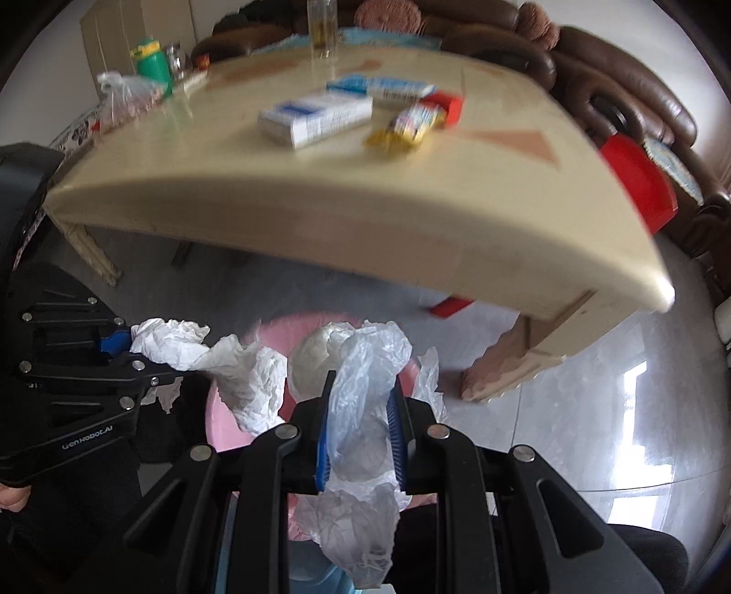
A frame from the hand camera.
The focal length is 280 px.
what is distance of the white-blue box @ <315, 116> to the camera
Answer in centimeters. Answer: Close to 17.8 cm.
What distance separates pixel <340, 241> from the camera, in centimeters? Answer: Somewhere near 22.4 cm.
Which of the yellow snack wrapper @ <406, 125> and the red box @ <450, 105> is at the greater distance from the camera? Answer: I'd go with the red box.
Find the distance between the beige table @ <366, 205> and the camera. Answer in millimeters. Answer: Looks like 175 mm.
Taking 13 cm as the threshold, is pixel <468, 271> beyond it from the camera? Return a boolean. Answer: true
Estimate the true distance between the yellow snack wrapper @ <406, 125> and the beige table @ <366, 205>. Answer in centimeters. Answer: Approximately 6.4 cm.
